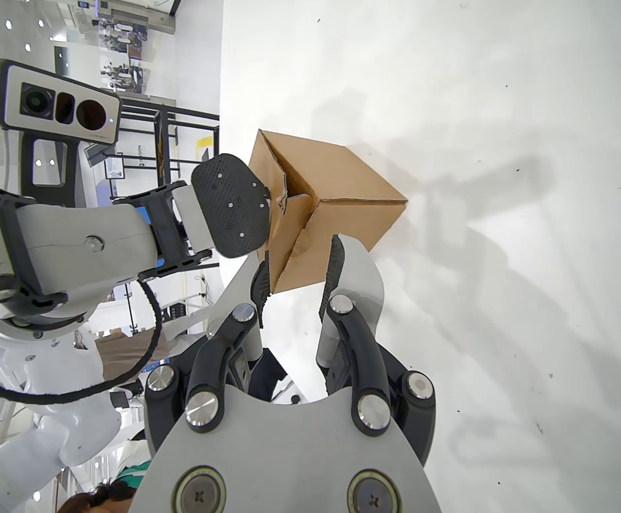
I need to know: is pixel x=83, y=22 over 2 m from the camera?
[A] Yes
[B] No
[A]
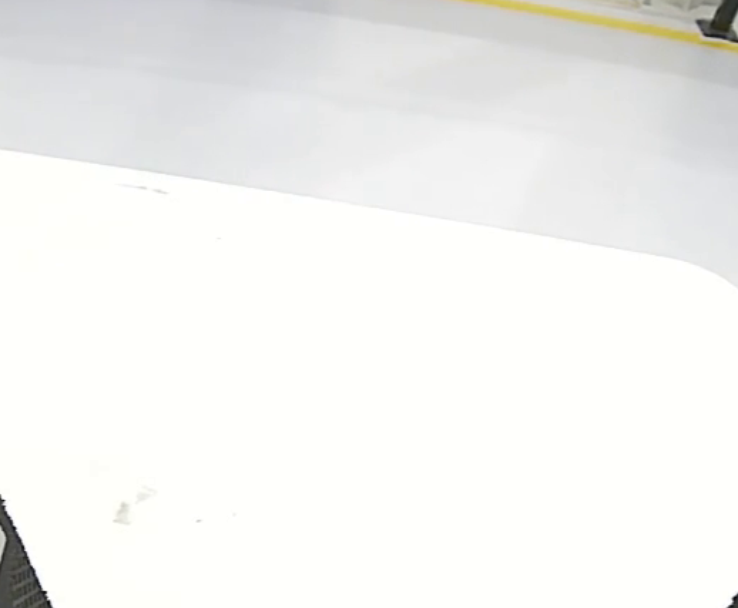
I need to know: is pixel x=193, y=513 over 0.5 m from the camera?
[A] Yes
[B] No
[B]
